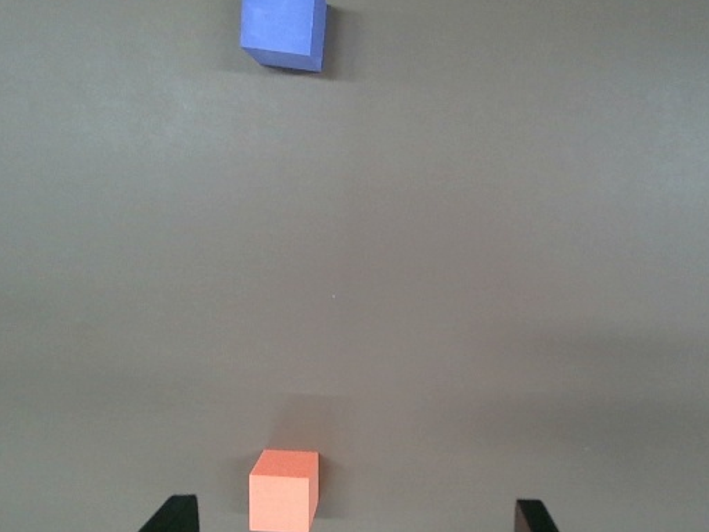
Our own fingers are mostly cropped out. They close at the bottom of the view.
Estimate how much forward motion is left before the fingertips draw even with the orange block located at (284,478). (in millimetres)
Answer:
354 mm
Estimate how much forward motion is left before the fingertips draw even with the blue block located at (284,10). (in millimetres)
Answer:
308 mm
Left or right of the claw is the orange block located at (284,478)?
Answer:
Left
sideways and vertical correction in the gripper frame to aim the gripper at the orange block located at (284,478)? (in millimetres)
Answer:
Left by 97 mm, down by 146 mm
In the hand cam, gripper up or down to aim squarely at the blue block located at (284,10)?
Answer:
Up
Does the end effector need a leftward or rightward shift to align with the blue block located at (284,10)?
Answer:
Left
